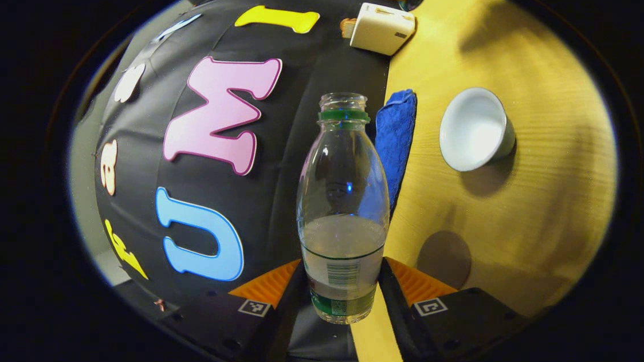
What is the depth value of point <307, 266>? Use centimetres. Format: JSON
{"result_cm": 11.6}
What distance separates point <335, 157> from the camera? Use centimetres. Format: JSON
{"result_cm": 9.5}
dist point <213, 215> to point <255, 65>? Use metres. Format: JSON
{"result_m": 0.464}
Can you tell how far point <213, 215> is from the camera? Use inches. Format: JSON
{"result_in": 16.5}
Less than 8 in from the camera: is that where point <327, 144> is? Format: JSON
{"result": true}
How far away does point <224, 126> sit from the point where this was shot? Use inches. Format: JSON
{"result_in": 15.7}
